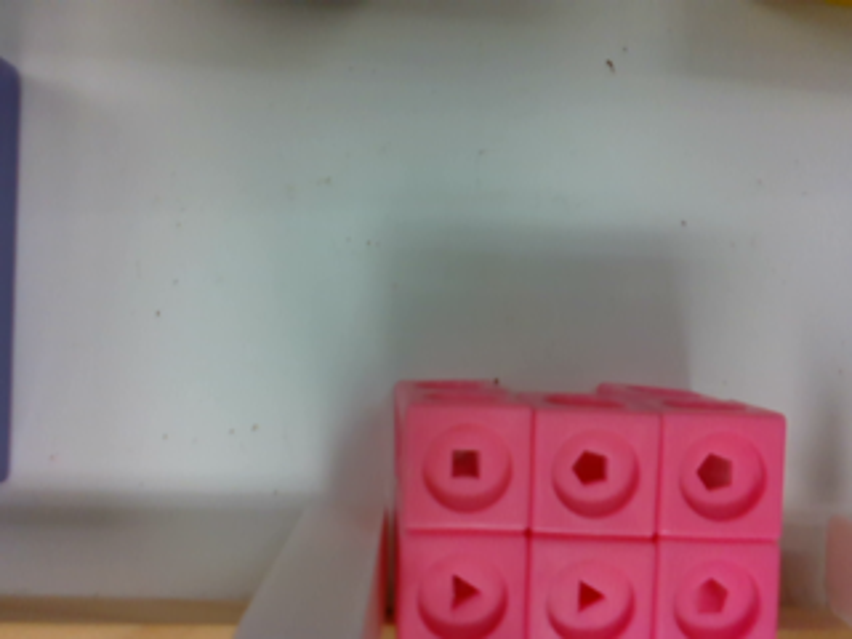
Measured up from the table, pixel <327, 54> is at 0 millimeters.
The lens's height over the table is 163 millimeters.
